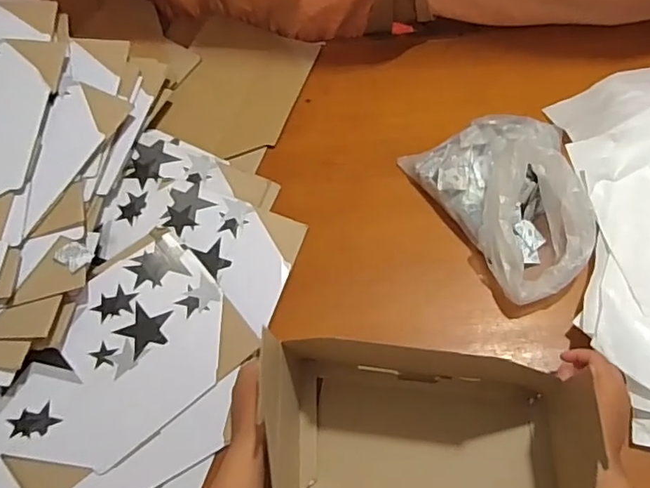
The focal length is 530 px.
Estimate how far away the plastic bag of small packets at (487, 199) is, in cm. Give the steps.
Endpoints: (463, 130), (580, 274)
Actual span ≈ 23.1 cm
Span in the image = √((580 − 463)² + (274 − 130)²) = 186 px
Depth = focal length × actual span / span in the image = 530 × 23.1 / 186 = 65.8 cm
